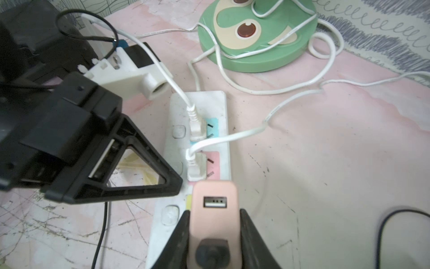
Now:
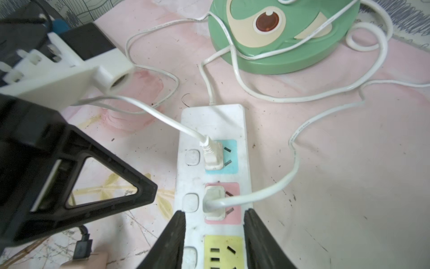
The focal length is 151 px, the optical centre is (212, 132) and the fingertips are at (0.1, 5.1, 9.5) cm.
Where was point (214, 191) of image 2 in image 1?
[196, 157]
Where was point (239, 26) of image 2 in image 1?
[223, 32]
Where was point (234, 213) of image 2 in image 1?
[214, 176]
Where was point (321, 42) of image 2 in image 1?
[288, 47]
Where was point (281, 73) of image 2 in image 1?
[257, 72]
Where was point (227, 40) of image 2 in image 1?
[213, 42]
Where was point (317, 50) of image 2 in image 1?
[285, 53]
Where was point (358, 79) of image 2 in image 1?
[316, 75]
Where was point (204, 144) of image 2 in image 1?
[190, 108]
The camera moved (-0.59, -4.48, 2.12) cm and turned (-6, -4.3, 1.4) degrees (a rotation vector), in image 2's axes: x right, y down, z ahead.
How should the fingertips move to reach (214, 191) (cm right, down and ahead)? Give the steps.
Same point in image 1: (196, 157)
Lens distortion: small
With the camera's turn undone = (196, 157) rotated by (6, 4.3, -1.4) degrees = (208, 141)
Parallax in y = 141 - 191 = -50 px
Pixels from centre = 141 - 132 = 9 px
Depth = (focal length * move down - pixels from centre * move ahead) / parallax = (151 * (-4.48) - 9 * 2.12) / (-50) = (-676.48 - 19.08) / (-50) = -695.56 / (-50) = 13.9 cm
Right of the camera ≈ 0.1 cm
Down from the camera ≈ 5.1 cm
Offset = (right, down, depth) - fingertips = (0.1, 5.1, 13.9) - (0.1, 5.1, 9.5) = (0.0, 0.0, 4.4) cm
Between the fingers? no
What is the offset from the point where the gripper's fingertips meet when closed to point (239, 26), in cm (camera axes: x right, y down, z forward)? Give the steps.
Same point in image 1: (223, 32)
Lens distortion: small, but non-square pixels can throw off triangulation
Estimated depth ≈ 22.7 cm
Right of the camera ≈ 4.1 cm
Down from the camera ≈ -14.9 cm
Offset = (right, down, depth) - fingertips = (4.1, -14.9, 22.7) - (0.1, 5.1, 9.5) = (4.0, -20.0, 13.2) cm
Between the fingers? no
